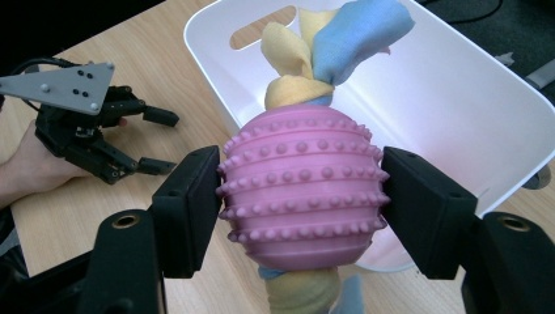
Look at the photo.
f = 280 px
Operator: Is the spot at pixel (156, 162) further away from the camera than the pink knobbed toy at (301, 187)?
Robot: yes
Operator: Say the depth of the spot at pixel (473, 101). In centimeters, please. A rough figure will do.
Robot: 23 cm
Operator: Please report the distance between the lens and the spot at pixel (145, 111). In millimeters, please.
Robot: 343 mm
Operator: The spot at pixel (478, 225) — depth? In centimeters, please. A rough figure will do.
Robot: 7 cm
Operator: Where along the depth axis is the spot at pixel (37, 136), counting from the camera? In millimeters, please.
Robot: 270 mm
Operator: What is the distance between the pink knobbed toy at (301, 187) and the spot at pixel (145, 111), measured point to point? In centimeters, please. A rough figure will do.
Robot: 32 cm
